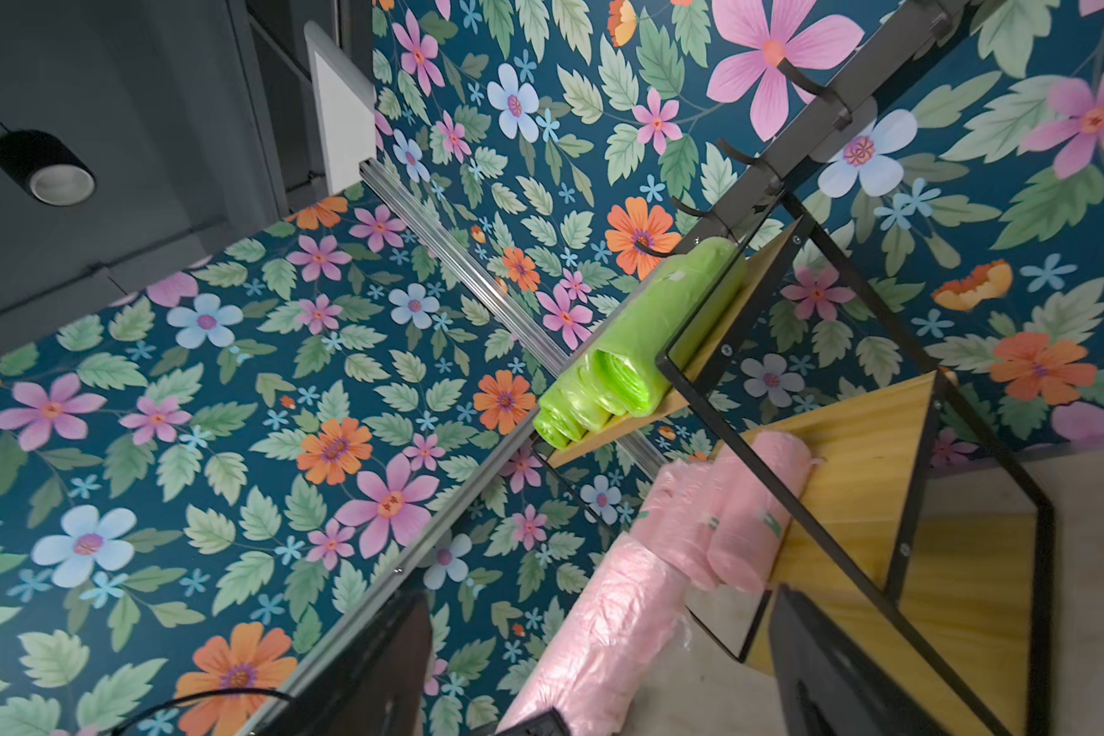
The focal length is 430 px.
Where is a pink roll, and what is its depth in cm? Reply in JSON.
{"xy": [616, 628], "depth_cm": 24.6}
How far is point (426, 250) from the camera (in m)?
0.844
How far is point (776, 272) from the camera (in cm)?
30.7
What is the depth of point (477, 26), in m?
0.532
